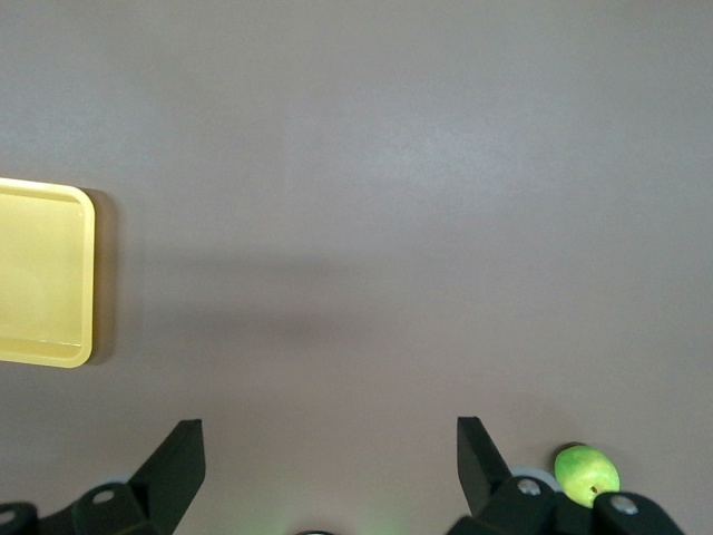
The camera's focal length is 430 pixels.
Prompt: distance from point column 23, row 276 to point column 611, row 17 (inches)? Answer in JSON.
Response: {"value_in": 35.5}

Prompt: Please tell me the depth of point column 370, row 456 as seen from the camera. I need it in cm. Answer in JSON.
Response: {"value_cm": 67.4}

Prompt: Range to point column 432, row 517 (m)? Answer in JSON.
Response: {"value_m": 0.688}

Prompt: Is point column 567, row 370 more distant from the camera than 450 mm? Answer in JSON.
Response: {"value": true}

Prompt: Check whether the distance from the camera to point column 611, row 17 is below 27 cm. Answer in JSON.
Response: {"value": false}

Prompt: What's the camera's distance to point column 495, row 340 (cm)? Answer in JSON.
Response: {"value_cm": 63.6}

